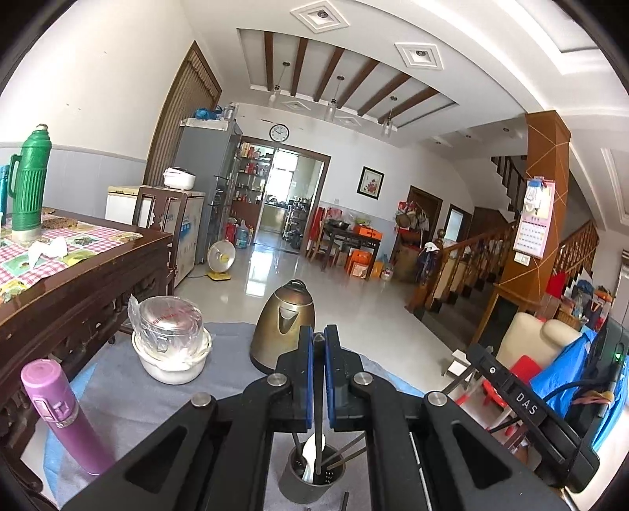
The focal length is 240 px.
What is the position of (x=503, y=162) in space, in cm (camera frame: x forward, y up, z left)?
(327.6, 212.6, -373.1)

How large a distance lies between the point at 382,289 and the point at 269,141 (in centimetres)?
342.1

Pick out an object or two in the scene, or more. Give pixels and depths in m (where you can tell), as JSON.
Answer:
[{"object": "brass kettle", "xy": [283, 324], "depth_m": 0.521}, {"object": "wrapped glass lid", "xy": [171, 348]}, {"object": "white spoon", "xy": [311, 452]}, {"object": "dark chopstick", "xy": [319, 413]}, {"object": "dark wooden table", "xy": [91, 275]}, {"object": "purple bottle", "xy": [65, 417]}]

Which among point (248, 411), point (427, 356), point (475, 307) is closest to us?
point (248, 411)

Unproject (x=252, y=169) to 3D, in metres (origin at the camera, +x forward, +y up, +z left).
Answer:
(4.254, 1.945, 1.180)

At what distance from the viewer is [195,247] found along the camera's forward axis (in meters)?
2.489

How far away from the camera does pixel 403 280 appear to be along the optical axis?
15.493ft

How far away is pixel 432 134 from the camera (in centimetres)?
315.0

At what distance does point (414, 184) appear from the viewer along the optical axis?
462.1 centimetres

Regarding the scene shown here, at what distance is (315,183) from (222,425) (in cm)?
493.0

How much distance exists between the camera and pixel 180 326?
1.296 feet

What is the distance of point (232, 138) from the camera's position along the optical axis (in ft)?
8.483

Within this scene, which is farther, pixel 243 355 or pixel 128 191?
pixel 128 191

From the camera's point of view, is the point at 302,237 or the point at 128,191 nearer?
the point at 128,191

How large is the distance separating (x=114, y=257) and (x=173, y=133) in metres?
2.549

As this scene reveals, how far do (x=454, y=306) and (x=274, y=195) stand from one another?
384.1 centimetres

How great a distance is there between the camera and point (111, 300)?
0.449m

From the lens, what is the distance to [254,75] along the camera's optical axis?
2.656 m
